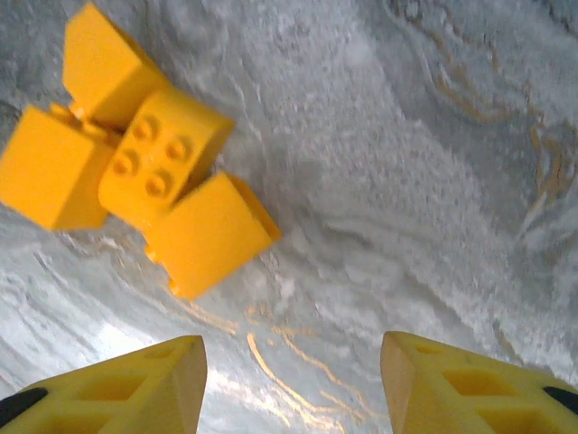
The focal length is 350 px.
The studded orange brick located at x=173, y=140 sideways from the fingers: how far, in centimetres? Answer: 4.6 to the left
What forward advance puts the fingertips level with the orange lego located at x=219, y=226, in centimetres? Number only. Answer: 4.3
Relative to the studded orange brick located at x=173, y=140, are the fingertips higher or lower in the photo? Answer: lower
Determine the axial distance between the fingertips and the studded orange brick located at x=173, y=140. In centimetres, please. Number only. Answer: 6.8
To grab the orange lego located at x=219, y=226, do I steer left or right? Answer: left
